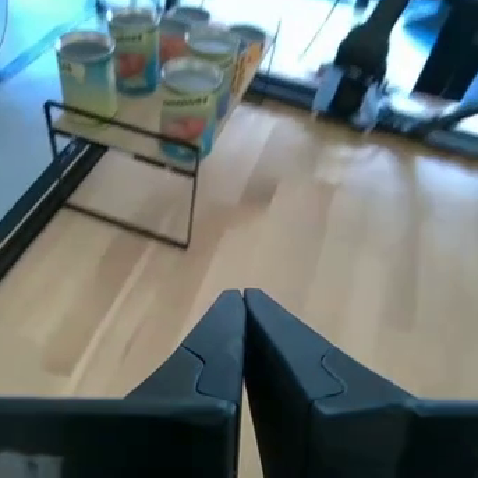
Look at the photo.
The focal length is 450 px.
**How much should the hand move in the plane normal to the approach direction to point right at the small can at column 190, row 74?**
The gripper should go 18 mm to the left and 49 mm up.

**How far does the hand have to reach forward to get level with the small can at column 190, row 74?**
Estimated 428 mm.

